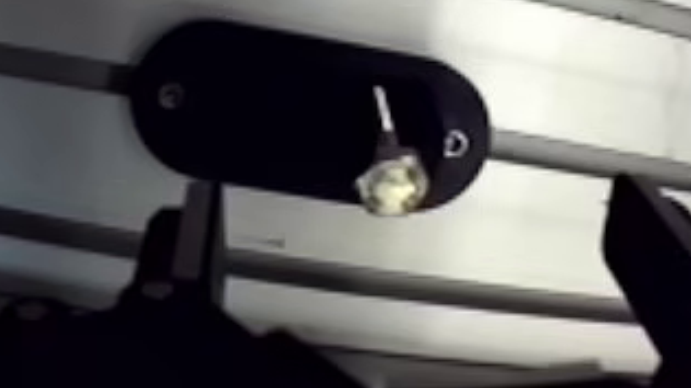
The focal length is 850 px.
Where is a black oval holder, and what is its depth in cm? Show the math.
Pixel: (244, 106)
Endpoints: (121, 84), (490, 151)
Apparent size = √((490 − 121)² + (151 − 84)²) = 375 px
Physical size ≈ 10.8 cm
Depth = focal length × physical size / apparent size = 850 × 10.8 / 375 = 24.5 cm
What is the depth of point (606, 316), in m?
0.27
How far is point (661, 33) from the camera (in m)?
0.25
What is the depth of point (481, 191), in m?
0.25
